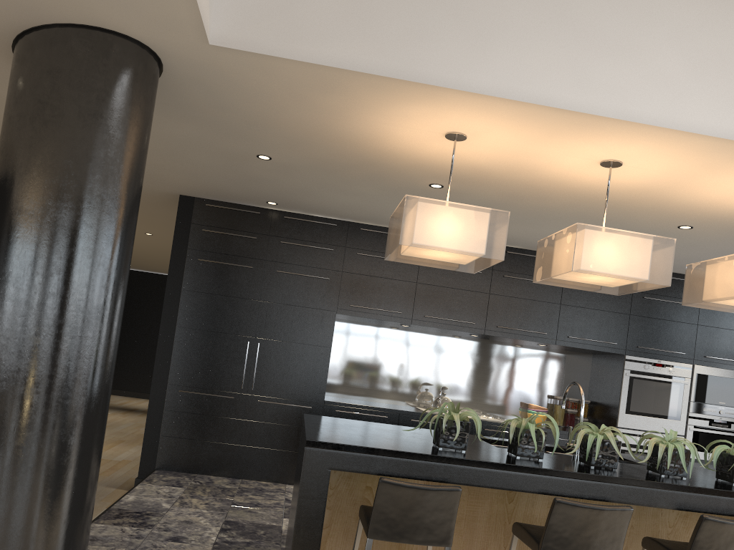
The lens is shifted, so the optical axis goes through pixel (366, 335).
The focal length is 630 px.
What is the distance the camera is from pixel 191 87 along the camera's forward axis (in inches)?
130

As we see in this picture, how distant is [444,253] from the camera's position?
3395 mm

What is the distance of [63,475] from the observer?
9.04 feet

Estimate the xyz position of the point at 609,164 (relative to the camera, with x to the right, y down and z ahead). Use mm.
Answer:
(1367, -966, 3566)

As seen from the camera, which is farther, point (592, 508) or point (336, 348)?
point (336, 348)

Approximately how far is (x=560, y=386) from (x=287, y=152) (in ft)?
13.6

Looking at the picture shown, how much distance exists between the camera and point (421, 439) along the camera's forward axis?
11.1ft

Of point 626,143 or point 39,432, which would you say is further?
point 626,143

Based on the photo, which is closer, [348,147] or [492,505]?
[492,505]

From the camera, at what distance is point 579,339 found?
617 centimetres

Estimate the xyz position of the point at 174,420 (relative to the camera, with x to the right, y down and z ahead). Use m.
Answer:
(-1.74, 0.77, 5.73)

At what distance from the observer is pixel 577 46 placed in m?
2.97

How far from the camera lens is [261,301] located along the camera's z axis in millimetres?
5842

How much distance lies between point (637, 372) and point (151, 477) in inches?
183

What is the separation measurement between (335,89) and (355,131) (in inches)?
21.0

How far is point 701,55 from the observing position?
3040 millimetres

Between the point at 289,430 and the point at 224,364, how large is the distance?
0.85m

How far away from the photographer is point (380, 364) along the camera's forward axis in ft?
21.8

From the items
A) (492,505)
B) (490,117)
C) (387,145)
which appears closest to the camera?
(490,117)

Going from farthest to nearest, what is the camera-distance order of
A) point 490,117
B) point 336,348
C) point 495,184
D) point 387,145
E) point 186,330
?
1. point 336,348
2. point 186,330
3. point 495,184
4. point 387,145
5. point 490,117

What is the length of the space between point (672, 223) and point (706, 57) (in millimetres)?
1756

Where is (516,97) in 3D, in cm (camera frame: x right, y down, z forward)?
(69, -111, 294)

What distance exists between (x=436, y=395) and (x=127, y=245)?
14.2 feet
